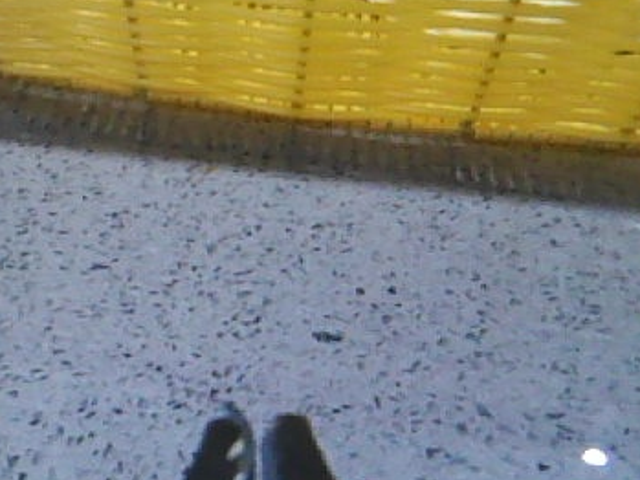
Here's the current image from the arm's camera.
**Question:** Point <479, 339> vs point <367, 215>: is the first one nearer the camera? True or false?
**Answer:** True

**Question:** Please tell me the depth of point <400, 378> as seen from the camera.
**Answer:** About 0.194 m

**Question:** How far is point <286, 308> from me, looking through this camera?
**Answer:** About 0.207 m

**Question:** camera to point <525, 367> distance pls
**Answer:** About 0.201 m

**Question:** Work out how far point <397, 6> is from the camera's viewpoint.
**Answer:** About 0.212 m

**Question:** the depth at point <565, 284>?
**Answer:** About 0.223 m

